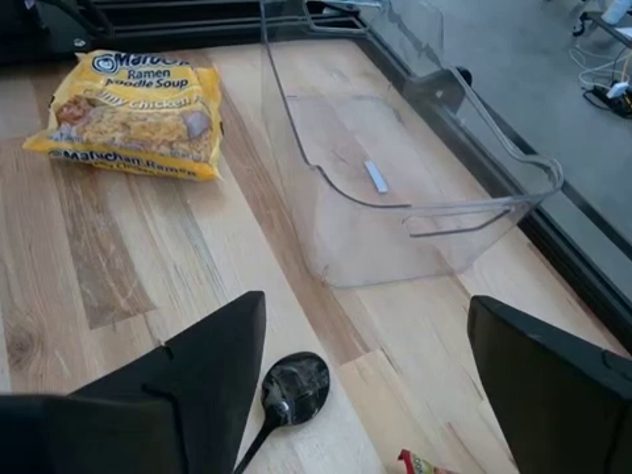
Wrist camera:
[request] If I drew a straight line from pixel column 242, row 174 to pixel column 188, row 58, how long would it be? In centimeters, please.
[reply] 17.8 cm.
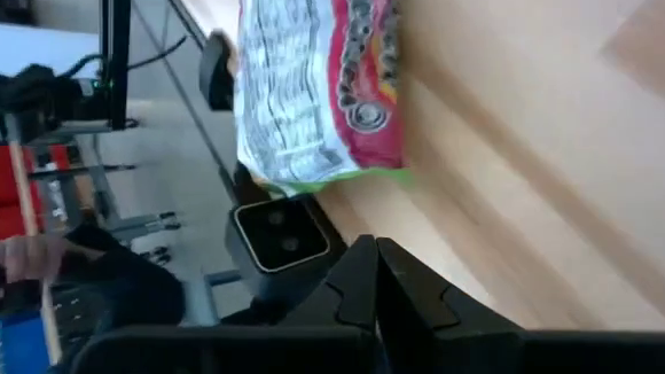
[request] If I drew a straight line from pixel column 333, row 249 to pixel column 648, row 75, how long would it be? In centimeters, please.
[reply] 15.0 cm.
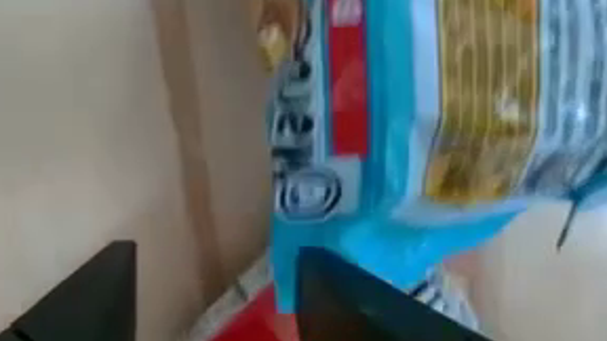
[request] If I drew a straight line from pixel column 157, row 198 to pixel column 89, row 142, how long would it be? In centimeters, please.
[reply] 2.0 cm.
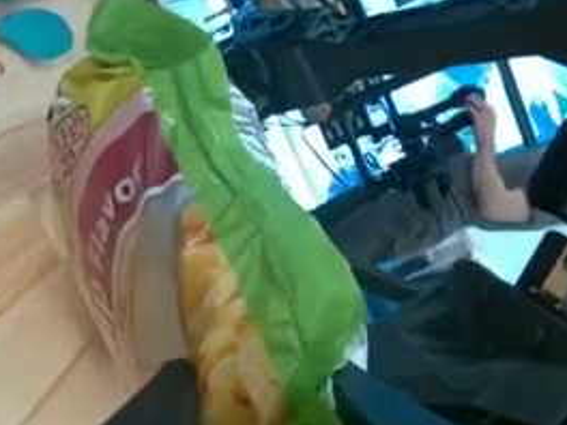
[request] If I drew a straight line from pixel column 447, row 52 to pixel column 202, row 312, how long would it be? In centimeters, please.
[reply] 49.9 cm.
